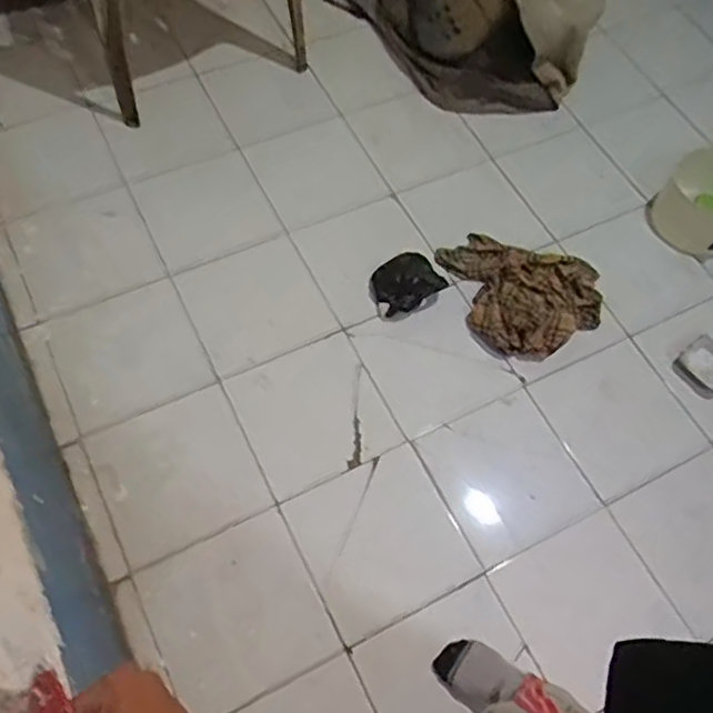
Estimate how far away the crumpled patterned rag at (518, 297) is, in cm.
166.5
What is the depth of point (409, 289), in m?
1.597
